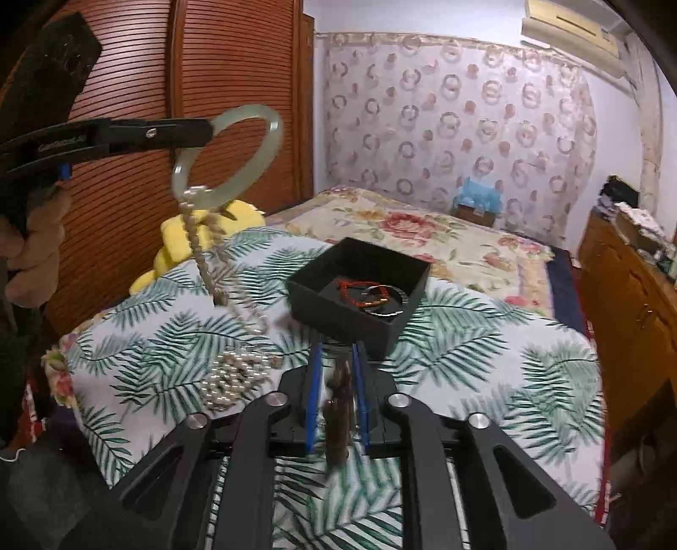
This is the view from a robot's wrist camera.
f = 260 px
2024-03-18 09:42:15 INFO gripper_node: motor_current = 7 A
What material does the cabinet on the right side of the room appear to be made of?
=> Wood
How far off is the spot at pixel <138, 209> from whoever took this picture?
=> about 697 mm
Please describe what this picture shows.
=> The picture shows a bedroom in which a gripper holds a pale green ring with a string of beads hanging near it, above a leaf-patterned cloth on which rest an open black box containing bracelets and a pile of pearl-like beads.
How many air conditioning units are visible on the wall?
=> One
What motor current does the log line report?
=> The log line reports a motor current of 7 A.
